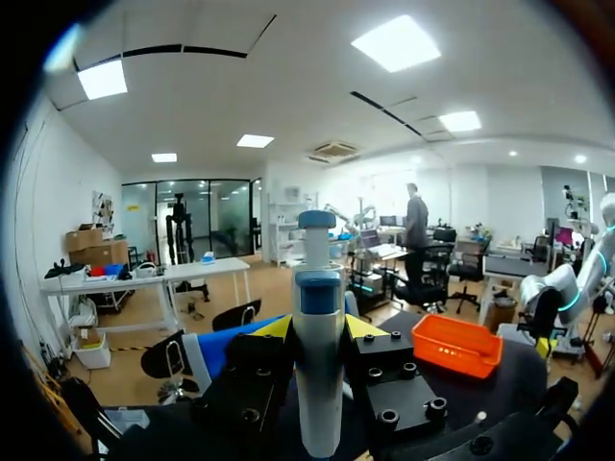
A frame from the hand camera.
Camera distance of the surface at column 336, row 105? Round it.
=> It's 7 ft away.
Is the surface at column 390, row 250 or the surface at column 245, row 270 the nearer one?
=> The surface at column 245, row 270 is nearer the lens.
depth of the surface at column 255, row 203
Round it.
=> About 19 ft from the camera.
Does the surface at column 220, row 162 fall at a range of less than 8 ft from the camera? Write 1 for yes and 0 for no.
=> 0
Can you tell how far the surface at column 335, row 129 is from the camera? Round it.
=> The surface at column 335, row 129 sits about 10 ft away.
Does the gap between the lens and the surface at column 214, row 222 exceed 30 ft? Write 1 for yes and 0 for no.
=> 0
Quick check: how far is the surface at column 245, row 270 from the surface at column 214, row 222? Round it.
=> Just about 14 ft.
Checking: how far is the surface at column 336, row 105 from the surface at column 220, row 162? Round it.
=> ~12 ft
